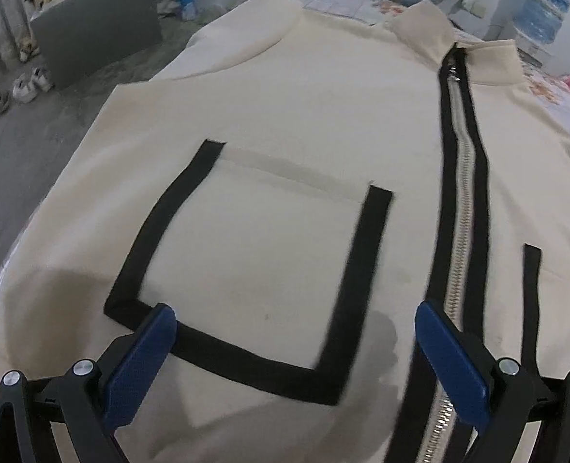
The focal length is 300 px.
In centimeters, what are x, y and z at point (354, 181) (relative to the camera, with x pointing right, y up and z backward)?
(3.8, 2.7, -15.7)

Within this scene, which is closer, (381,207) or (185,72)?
(381,207)

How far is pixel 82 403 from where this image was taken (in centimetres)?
5.0

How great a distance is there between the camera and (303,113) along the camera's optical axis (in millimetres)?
177

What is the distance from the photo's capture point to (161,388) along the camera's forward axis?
0.102 m

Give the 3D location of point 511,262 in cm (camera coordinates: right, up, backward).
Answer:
(13.5, -2.0, -14.0)

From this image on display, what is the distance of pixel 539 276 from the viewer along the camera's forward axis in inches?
5.58

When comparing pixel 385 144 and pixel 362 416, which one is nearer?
pixel 362 416

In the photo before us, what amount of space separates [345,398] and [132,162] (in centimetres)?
16.4

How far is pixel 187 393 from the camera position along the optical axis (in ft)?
0.334

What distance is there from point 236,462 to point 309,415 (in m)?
0.036

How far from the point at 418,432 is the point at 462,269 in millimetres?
86

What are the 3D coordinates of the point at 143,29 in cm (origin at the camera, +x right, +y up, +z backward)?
(-63.4, 88.3, -98.4)

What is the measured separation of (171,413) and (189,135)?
5.68 inches

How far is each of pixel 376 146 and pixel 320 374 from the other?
13.3cm

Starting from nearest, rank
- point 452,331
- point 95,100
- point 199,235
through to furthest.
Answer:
1. point 452,331
2. point 199,235
3. point 95,100

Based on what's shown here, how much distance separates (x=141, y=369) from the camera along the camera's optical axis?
0.078 meters

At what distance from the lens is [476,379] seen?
0.061 metres

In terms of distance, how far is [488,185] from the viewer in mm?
169

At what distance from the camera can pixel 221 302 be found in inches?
4.83

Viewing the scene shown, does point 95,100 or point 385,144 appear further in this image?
point 95,100

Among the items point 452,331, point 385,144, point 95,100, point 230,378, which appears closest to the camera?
point 452,331

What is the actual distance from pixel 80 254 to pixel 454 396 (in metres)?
0.165
